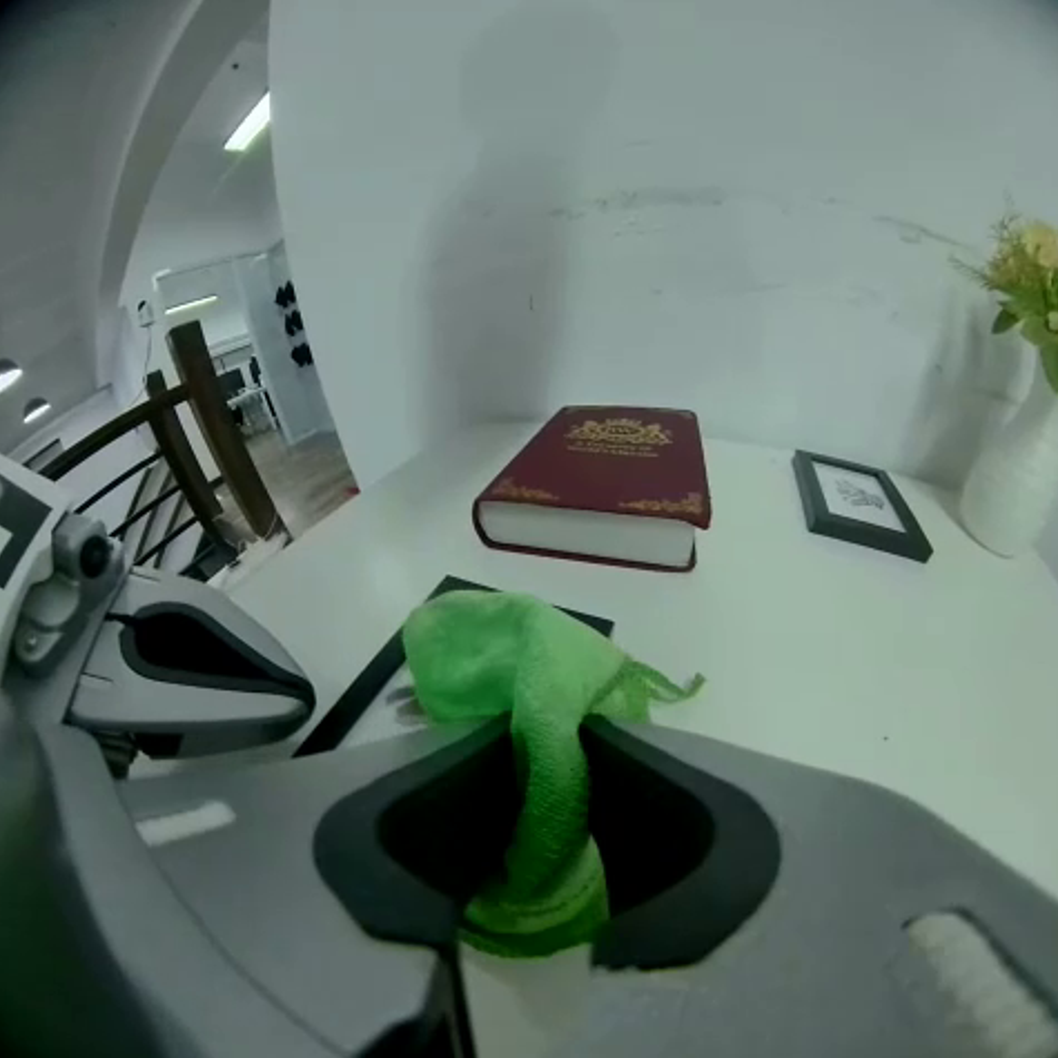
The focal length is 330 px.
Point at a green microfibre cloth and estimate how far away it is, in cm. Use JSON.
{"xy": [486, 653], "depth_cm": 12.1}
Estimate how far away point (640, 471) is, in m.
0.24
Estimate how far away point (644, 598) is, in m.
0.20
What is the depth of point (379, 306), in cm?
44.8
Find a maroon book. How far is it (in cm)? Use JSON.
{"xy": [609, 482], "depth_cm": 22.7}
